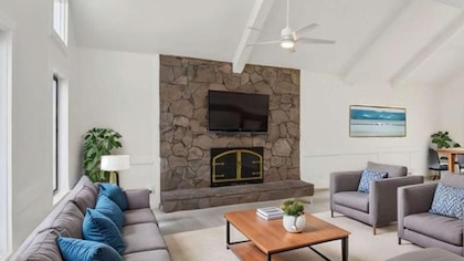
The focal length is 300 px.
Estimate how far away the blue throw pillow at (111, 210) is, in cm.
295.1
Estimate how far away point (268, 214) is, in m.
3.431
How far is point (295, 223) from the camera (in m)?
2.938
